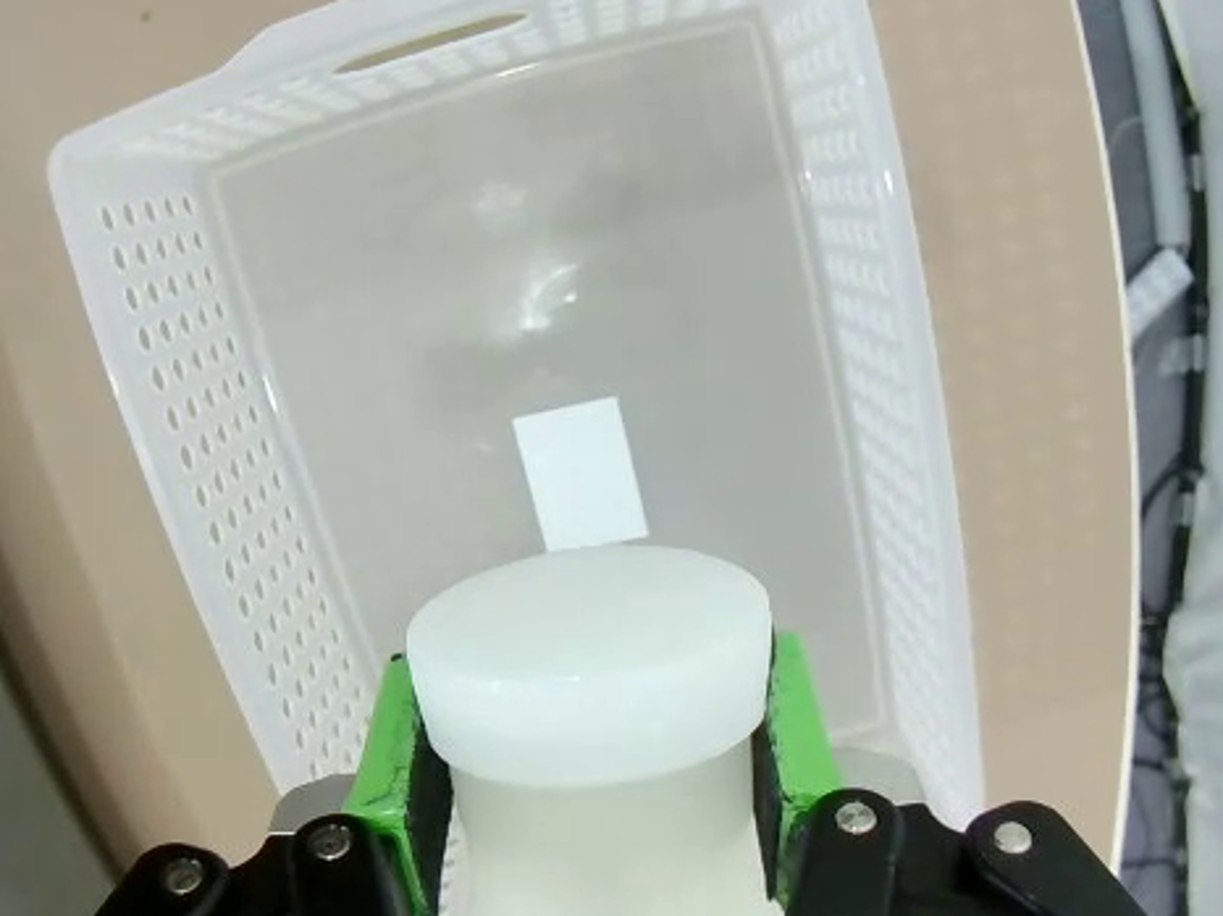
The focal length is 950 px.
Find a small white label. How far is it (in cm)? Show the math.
Location: (581, 473)
Opposite edges: (532, 489), (634, 465)
Size in the image = √((634 − 532)² + (489 − 465)²) = 105 px
Actual size ≈ 3.6 cm
Depth = focal length × actual size / size in the image = 950 × 3.6 / 105 = 32.6 cm
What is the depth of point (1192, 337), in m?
1.074
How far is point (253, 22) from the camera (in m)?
0.275
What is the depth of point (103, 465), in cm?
32.5
